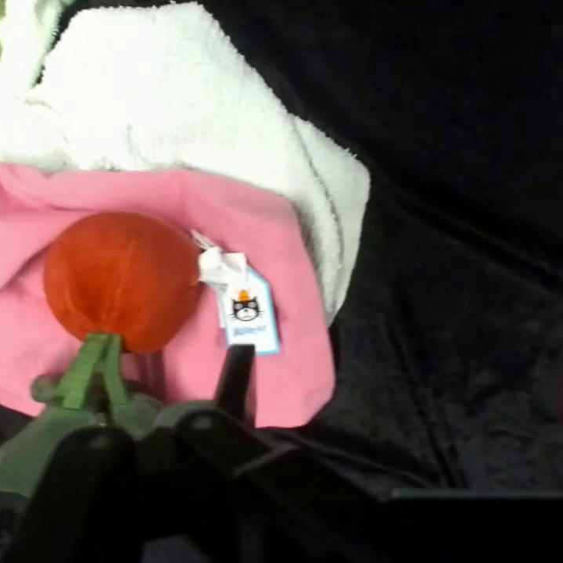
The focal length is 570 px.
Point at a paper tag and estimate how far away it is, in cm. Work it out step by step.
Pixel: (247, 313)
Edge pixels: (221, 317), (273, 308)
Size in pixels = √((273 - 221)² + (317 - 308)²) = 53 px
Actual size ≈ 3.1 cm
Depth = focal length · actual size / size in pixels = 570 · 3.1 / 53 = 33.3 cm
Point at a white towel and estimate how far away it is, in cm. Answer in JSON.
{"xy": [149, 98], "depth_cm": 32.0}
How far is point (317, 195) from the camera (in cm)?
33.5
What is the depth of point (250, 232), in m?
0.315
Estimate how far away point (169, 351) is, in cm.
35.0
